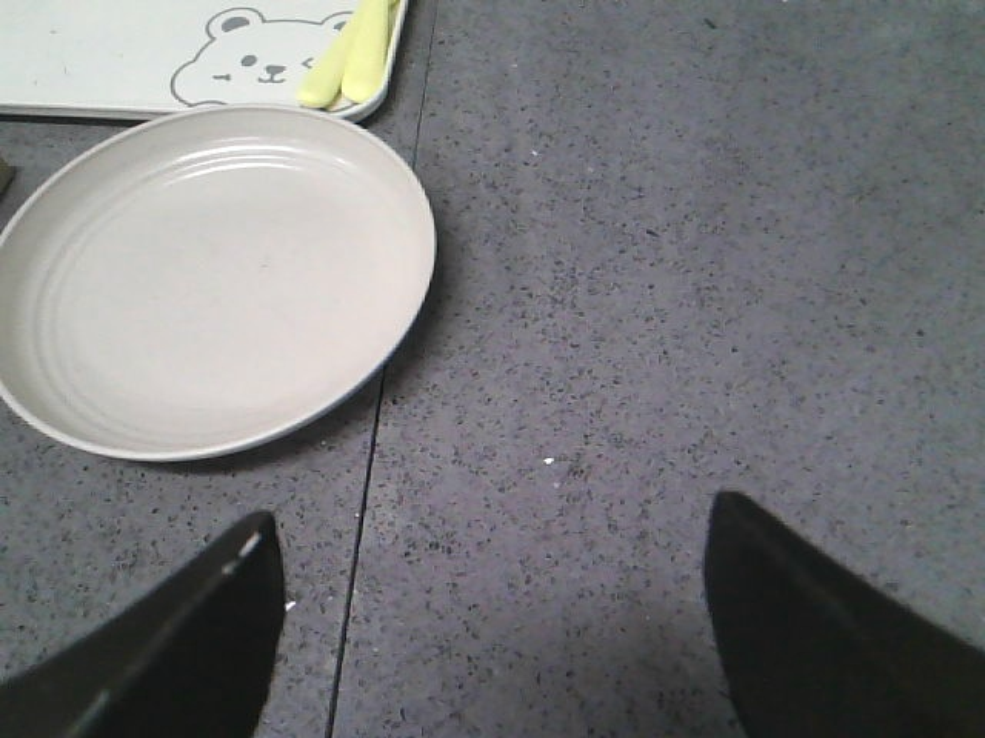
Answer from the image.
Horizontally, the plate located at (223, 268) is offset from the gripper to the left.
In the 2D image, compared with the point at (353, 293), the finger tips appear lower.
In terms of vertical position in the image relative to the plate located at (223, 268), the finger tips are further down.
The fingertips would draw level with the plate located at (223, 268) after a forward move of 254 mm.
